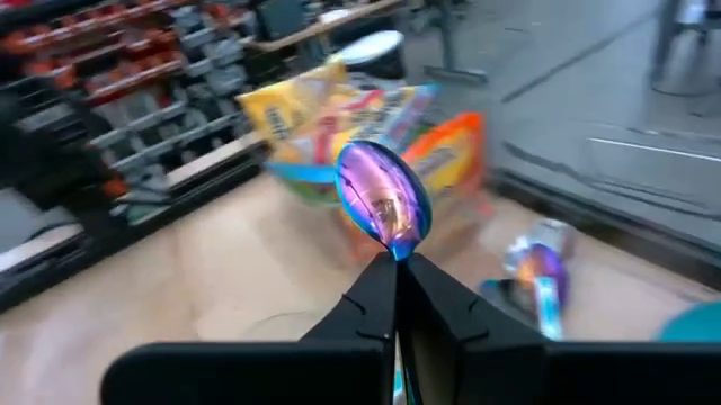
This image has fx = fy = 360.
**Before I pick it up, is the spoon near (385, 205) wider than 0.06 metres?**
no

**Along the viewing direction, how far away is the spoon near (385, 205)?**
It's 112 millimetres away.

